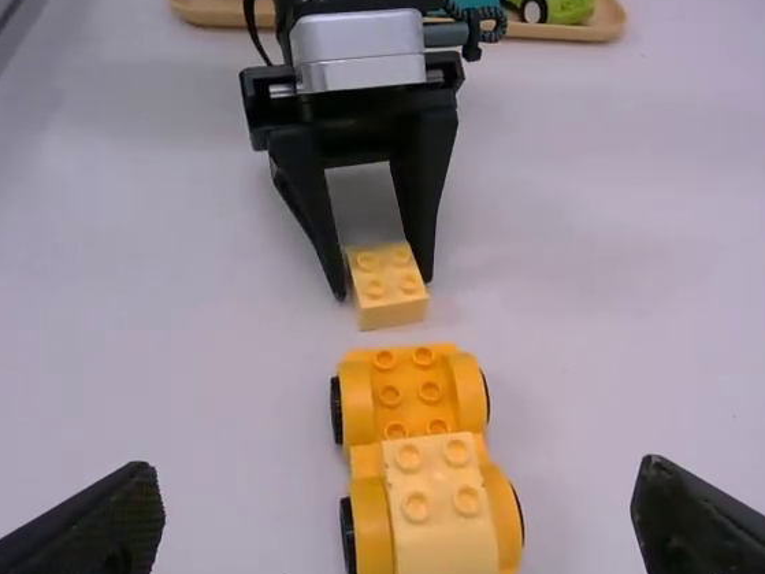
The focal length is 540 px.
the block @ (392, 296) along-axis offset from fingertips (inches) = 5.9
end effector approach offset of the brown wooden tray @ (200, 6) (inches) = 16.0
the brown wooden tray left-right relation to gripper = left
